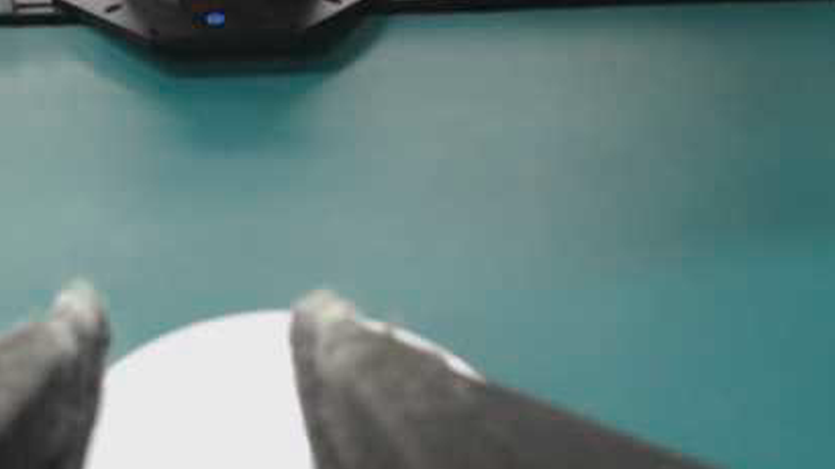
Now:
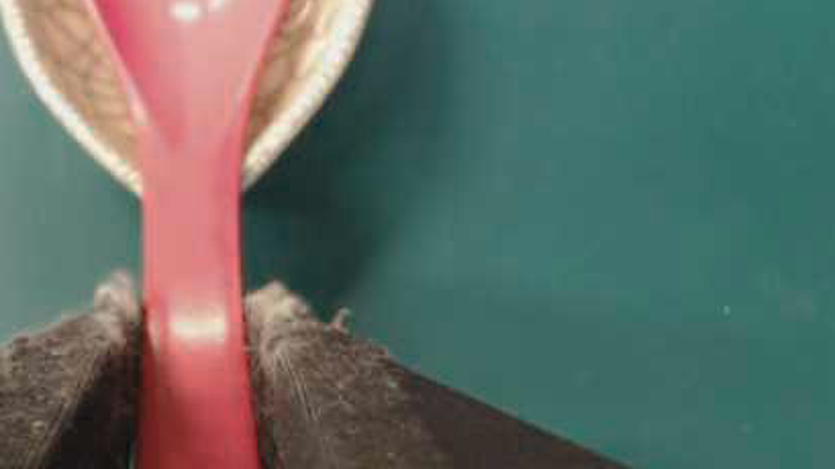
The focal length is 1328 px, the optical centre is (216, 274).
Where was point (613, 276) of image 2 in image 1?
out of view
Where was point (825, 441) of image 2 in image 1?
out of view
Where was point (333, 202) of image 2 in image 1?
out of view
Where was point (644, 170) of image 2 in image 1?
out of view
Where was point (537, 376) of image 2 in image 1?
out of view
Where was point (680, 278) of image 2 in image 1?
out of view
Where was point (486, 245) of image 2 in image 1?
out of view
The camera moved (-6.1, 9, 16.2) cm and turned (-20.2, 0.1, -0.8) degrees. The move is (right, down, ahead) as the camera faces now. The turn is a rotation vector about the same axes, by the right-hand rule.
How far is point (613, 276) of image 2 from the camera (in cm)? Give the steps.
In image 1: out of view, so can't triangulate
Depth by eye: about 21.6 cm
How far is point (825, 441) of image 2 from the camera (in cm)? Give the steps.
In image 1: out of view, so can't triangulate
Depth by eye: about 20.0 cm
